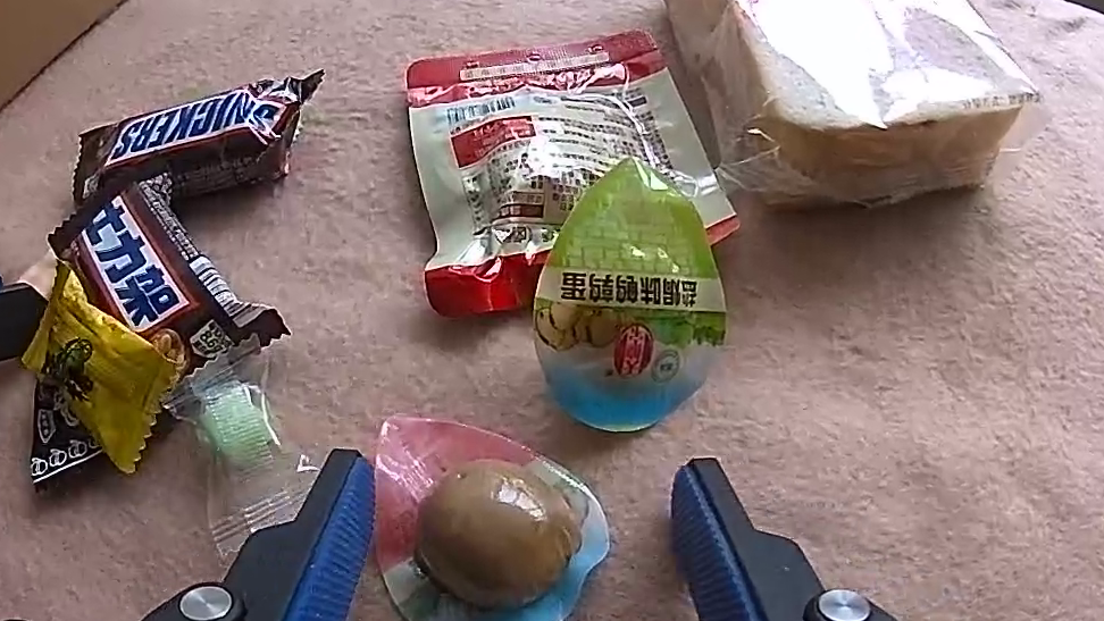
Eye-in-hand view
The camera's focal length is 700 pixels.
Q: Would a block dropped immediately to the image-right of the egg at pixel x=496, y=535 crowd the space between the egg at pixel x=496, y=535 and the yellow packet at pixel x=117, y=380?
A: no
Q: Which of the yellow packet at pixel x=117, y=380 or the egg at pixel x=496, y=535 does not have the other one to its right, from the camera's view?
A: the egg
